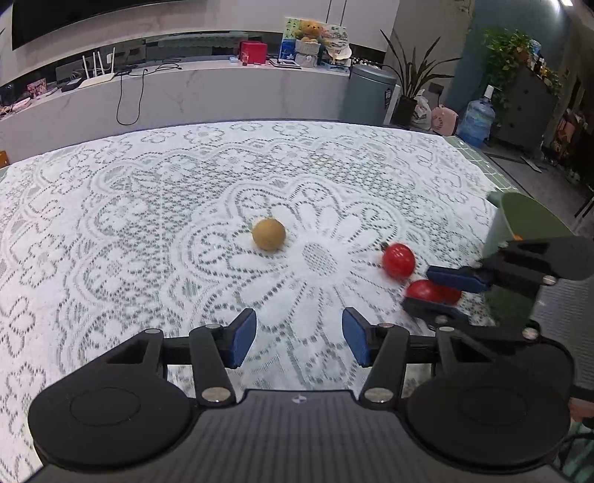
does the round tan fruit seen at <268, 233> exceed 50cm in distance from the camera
no

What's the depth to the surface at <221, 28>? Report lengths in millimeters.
1142mm

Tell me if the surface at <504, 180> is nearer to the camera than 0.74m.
yes

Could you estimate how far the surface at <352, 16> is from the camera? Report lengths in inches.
50.0in

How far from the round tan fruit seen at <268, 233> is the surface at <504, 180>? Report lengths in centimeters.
57.4cm

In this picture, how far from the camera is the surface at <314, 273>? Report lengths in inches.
8.9in

